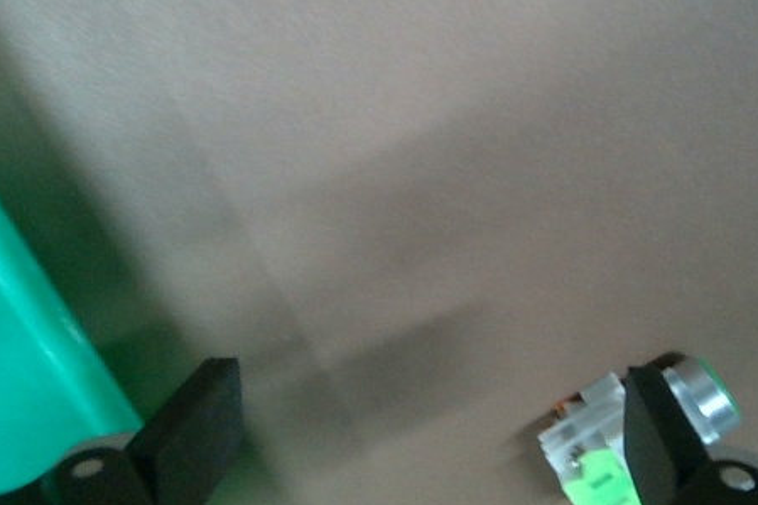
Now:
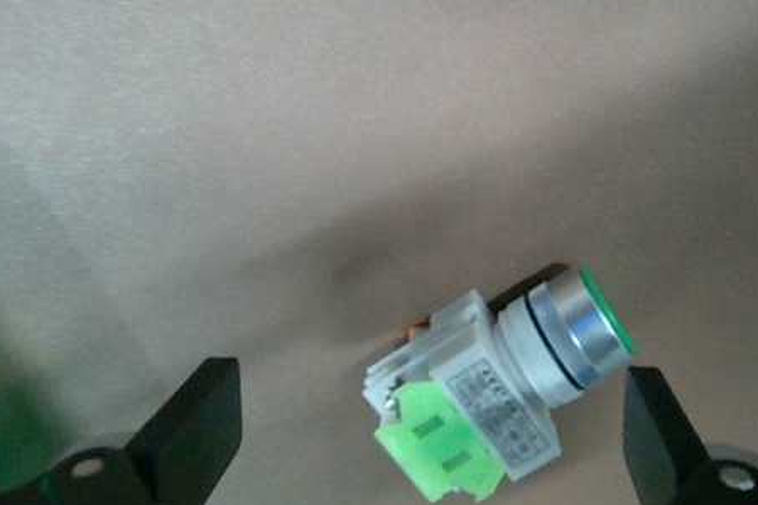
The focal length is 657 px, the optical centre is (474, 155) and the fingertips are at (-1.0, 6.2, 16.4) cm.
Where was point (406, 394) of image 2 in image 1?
[588, 459]
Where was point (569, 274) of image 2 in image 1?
[690, 362]
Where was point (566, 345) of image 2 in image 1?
[696, 414]
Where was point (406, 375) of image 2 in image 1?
[583, 444]
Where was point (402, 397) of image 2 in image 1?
[586, 462]
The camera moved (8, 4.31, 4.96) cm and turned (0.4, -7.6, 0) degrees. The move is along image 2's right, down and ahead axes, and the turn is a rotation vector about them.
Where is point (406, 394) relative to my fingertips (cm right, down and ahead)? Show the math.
Match in image 1: (588, 459)
Lens distortion: small
With the camera's turn undone = (588, 459) rotated by (-0.4, 7.6, 0) degrees = (681, 475)
Disparity in x = 681 - 406 = 275 px
Pixels from centre = 681 - 474 = 207 px
Depth = (focal length * move right - pixels from centre * move ahead) / disparity = (657 * 8 - 207 * 4.96) / 275 = (5256 - 1026.72) / 275 = 4229.28 / 275 = 15.4 cm
Right of the camera = (x - centre x) * depth / focal length = (406 - 474) * 15.4 / 657 = -1.6 cm
Down from the camera = (y - centre y) * depth / focal length = (394 - 155) * 15.4 / 657 = 5.6 cm
Offset = (right, down, depth) - fingertips = (-1.6, 5.6, 15.4) - (-1.0, 6.2, 16.4) = (-0.6, -0.6, -1.0) cm
If I closed now, would that point be between the fingertips? yes
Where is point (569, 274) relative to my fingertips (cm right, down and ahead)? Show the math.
Match in image 1: (690, 362)
Lens distortion: small
With the camera's turn undone = (690, 362) rotated by (-0.4, 7.6, 0) degrees = (792, 379)
Disparity in x = 792 - 569 = 223 px
Pixels from centre = 792 - 474 = 318 px
Depth = (focal length * move right - pixels from centre * move ahead) / disparity = (657 * 8 - 318 * 4.96) / 223 = (5256 - 1577.28) / 223 = 3678.72 / 223 = 16.5 cm
Right of the camera = (x - centre x) * depth / focal length = (569 - 474) * 16.5 / 657 = 2.4 cm
Down from the camera = (y - centre y) * depth / focal length = (274 - 155) * 16.5 / 657 = 3.0 cm
Offset = (right, down, depth) - fingertips = (2.4, 3.0, 16.5) - (-1.0, 6.2, 16.4) = (3.4, -3.2, 0.1) cm
If I closed now, would that point be between the fingertips? no
